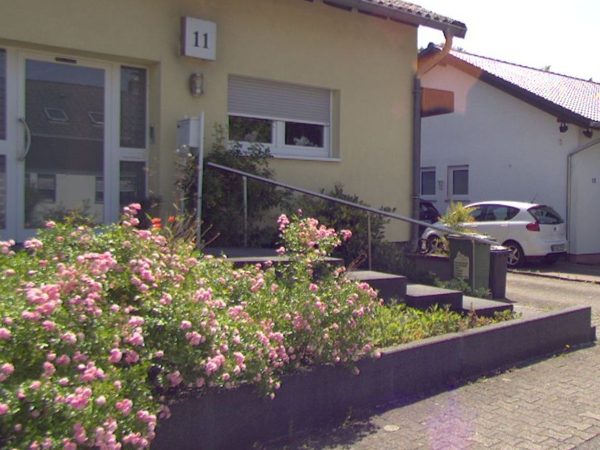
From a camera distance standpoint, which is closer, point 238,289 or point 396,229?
point 238,289

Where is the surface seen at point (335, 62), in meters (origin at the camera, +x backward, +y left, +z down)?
(-9.10, -0.51, -2.18)

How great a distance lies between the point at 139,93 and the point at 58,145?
1.11 metres

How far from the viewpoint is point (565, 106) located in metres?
15.8

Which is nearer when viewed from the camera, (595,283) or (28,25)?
(28,25)

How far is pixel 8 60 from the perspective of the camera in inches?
290

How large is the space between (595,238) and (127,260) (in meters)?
15.4

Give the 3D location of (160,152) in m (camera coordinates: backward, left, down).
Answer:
(-7.88, 1.58, -0.81)

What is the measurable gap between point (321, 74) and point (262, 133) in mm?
1691

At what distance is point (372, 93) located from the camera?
9445 millimetres

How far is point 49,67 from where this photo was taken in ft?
24.8

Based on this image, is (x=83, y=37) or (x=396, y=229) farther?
(x=396, y=229)

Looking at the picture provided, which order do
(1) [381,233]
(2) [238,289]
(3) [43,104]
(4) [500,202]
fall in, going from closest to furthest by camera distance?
(2) [238,289] → (3) [43,104] → (1) [381,233] → (4) [500,202]

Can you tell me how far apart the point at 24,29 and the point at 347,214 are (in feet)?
13.2

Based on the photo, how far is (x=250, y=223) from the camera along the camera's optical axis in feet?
27.8

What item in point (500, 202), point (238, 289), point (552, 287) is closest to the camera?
point (238, 289)

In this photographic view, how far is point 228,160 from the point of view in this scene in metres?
7.66

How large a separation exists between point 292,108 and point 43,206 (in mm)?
3272

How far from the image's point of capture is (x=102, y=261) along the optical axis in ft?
13.4

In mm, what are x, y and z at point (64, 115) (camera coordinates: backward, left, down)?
(-7649, 2550, -1168)

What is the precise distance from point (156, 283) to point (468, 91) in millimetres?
17017

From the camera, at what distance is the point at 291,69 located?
28.6 feet

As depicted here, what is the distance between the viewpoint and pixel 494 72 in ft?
58.4
